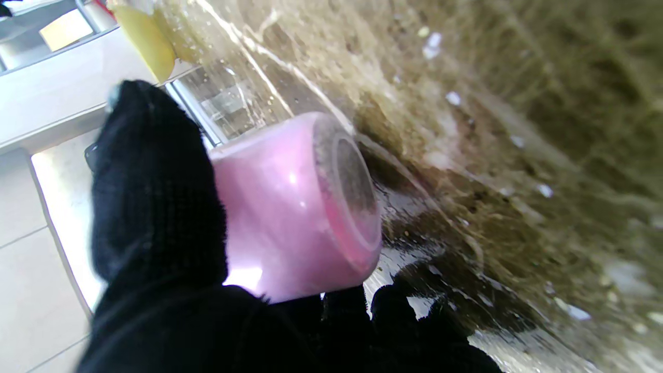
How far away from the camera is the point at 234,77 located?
20.5 centimetres

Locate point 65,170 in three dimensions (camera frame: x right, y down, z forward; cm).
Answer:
(-60.8, -4.6, 62.7)

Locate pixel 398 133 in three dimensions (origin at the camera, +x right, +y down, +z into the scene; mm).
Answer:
(19, -18, 87)

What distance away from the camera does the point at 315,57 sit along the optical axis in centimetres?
10.0

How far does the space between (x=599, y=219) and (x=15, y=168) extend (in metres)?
0.914

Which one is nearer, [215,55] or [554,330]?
[554,330]

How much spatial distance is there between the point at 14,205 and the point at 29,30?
1.569 ft

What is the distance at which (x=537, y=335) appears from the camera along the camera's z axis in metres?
0.088

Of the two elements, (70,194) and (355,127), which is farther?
(70,194)

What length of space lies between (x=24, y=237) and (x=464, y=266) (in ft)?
2.626

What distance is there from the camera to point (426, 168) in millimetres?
86

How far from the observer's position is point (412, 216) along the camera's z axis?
0.110m

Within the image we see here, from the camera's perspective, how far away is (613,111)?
0.136 feet

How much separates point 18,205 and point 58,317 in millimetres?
259

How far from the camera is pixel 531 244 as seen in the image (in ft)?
0.228

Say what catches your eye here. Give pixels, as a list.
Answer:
- cup (290, 206)

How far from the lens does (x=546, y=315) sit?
0.079m

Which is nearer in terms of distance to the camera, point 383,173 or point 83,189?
point 383,173
